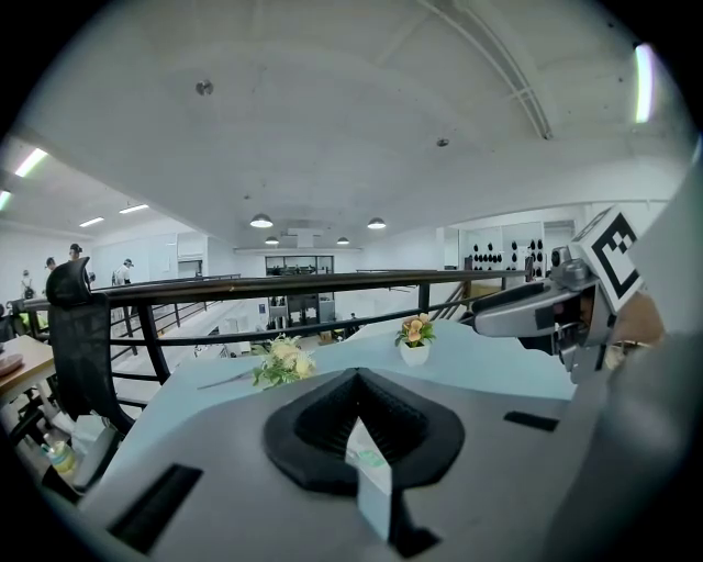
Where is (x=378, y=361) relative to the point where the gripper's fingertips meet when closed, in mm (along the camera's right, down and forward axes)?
(65, 183, 367)

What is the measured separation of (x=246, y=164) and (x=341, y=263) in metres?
5.061

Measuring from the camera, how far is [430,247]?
437.6cm

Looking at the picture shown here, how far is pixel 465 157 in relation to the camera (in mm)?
2473

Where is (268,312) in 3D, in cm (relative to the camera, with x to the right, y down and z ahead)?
(-383.9, 124.4, 687.3)

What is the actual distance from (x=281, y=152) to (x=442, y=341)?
3.805 meters

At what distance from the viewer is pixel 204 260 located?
3703mm

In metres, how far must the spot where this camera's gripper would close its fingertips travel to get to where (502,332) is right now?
0.130

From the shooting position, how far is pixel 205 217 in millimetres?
2932

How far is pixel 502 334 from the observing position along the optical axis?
0.395ft

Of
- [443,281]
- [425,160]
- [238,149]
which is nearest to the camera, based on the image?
[443,281]

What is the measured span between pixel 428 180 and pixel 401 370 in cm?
451.8

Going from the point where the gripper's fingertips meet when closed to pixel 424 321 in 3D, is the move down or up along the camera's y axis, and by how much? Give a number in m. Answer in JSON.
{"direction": "down", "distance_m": 0.051}

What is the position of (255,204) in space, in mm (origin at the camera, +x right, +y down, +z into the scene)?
(-2890, -2337, 4142)

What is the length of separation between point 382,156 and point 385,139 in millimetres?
462

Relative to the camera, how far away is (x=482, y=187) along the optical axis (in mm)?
2585

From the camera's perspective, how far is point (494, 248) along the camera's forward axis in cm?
381.3

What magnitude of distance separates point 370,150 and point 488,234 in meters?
3.922

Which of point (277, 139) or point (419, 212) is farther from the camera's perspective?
point (419, 212)

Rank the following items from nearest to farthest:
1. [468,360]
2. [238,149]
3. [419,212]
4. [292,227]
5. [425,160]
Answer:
[468,360] → [238,149] → [425,160] → [419,212] → [292,227]

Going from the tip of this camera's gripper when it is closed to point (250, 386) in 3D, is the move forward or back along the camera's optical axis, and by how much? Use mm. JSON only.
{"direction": "forward", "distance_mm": 219}

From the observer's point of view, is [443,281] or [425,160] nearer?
[443,281]

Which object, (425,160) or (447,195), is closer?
(425,160)

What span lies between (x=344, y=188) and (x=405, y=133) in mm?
2201

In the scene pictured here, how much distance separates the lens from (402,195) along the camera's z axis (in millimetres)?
4420

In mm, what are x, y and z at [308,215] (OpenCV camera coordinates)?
(-1613, -2403, 5406)

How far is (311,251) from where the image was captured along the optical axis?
668.8 centimetres
